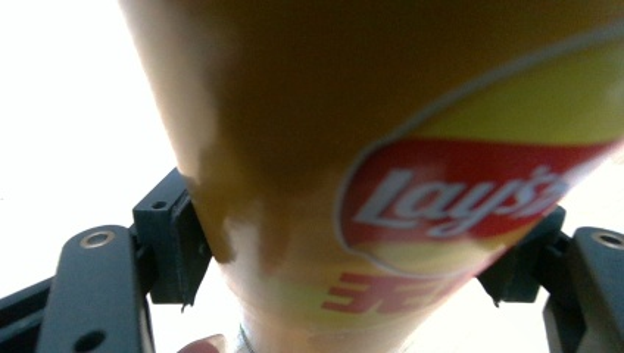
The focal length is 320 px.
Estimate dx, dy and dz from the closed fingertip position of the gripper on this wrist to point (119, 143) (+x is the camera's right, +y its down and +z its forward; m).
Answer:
(-0.128, -0.017, 0.096)

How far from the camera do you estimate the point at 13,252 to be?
5.98 inches

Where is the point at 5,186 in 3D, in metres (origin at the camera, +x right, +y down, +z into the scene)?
(-0.169, 0.005, 0.175)

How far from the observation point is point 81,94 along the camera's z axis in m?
0.230

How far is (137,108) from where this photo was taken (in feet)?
0.743

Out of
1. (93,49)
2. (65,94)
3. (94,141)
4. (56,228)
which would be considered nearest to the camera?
(56,228)

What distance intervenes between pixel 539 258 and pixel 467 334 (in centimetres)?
8.7

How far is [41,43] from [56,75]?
0.055m

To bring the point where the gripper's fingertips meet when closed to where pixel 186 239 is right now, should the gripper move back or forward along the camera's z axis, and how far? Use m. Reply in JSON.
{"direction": "back", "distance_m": 0.030}

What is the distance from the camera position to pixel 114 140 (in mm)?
204

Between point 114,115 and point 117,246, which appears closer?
point 117,246

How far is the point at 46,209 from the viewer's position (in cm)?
16.8

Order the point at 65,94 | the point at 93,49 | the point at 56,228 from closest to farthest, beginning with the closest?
1. the point at 56,228
2. the point at 65,94
3. the point at 93,49

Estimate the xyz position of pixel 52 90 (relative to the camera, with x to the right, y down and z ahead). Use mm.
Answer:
(-189, -63, 231)

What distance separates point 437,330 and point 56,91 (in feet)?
0.949

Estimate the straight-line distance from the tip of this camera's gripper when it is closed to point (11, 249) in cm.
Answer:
16.1

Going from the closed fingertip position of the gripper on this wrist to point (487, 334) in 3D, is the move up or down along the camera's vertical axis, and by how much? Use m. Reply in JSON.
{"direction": "down", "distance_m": 0.077}

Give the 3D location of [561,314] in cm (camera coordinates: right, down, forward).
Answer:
(5.6, 3.1, 7.1)

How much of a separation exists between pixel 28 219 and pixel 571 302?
224mm

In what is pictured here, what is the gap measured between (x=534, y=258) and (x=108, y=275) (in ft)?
0.311

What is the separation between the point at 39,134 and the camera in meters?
0.202

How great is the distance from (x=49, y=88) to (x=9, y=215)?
0.114 metres

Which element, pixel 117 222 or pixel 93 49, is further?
pixel 93 49

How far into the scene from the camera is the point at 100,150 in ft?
0.648

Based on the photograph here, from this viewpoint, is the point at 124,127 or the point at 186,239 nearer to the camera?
the point at 186,239

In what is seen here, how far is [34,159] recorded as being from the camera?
189 mm

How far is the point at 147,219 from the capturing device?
0.236 feet
